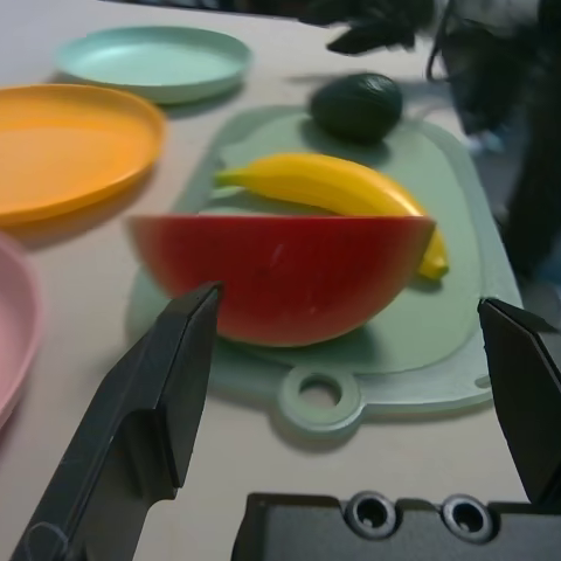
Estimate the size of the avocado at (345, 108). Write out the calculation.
True span ≈ 7.9 cm
Edge pixels: (310, 108), (402, 108)
Span in the image = 402 − 310 = 92 px
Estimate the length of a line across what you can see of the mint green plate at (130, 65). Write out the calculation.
True span ≈ 19.5 cm
Edge pixels: (59, 65), (248, 65)
Span in the image = 248 − 59 = 189 px
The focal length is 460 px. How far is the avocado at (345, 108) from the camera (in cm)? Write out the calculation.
Depth = focal length × true span ÷ span in the image = 460 × 7.9 ÷ 92 = 39.5 cm
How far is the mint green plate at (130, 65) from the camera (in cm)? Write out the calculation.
Depth = focal length × true span ÷ span in the image = 460 × 19.5 ÷ 189 = 47.5 cm
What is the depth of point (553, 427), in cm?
8.7
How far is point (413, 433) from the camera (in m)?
0.202
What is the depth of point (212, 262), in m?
0.199
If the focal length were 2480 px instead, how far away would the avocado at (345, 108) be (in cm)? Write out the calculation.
Depth = focal length × true span ÷ span in the image = 2480 × 7.9 ÷ 92 = 213.0 cm
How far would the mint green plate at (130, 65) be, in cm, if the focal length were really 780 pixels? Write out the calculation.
Depth = focal length × true span ÷ span in the image = 780 × 19.5 ÷ 189 = 80.5 cm
